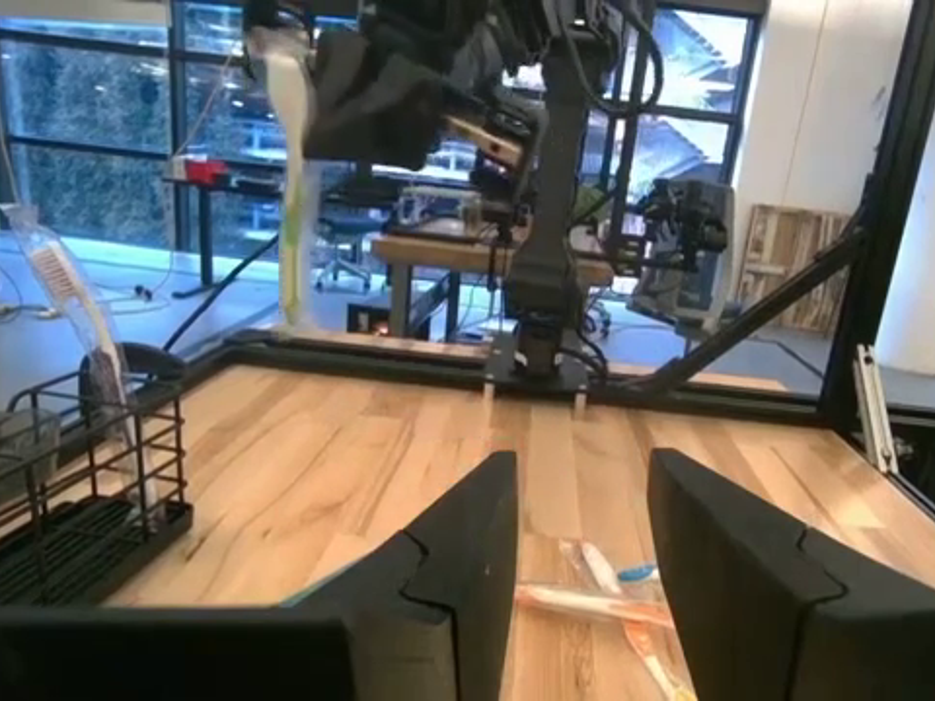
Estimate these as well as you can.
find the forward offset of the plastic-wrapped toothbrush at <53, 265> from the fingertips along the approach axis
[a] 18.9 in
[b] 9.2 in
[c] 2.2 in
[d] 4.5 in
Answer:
[b]
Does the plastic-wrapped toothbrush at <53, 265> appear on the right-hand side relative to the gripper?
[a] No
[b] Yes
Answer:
[a]
